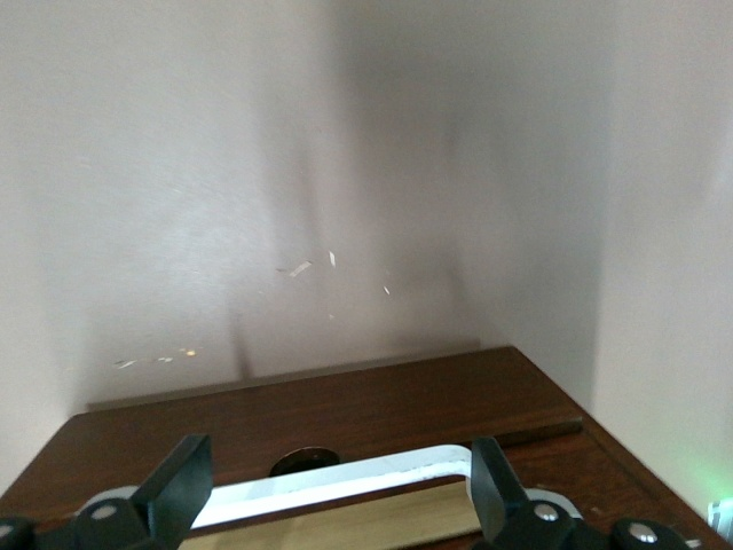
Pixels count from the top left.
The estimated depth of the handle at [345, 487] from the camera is 19 cm.
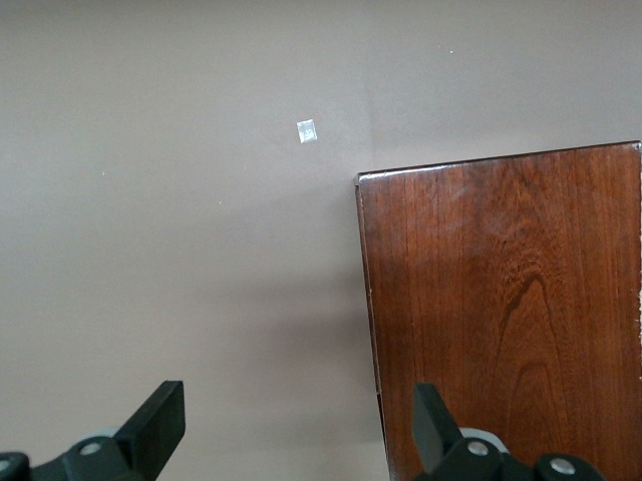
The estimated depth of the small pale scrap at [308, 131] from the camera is 56 cm.
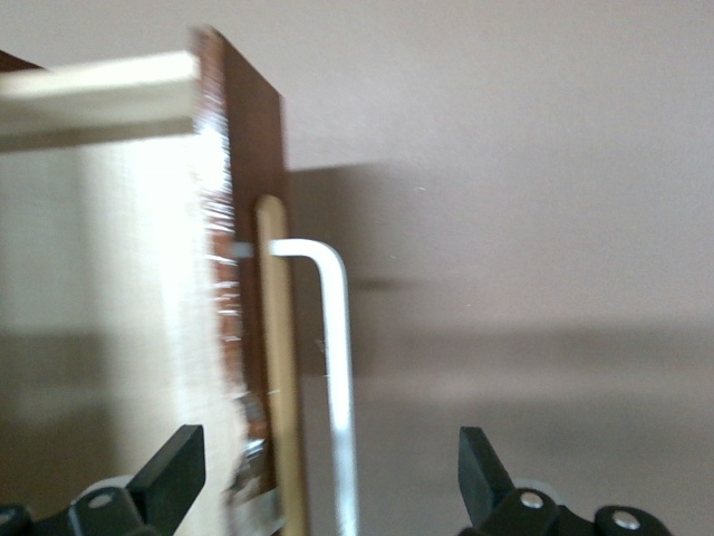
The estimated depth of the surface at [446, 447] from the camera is 35 cm.
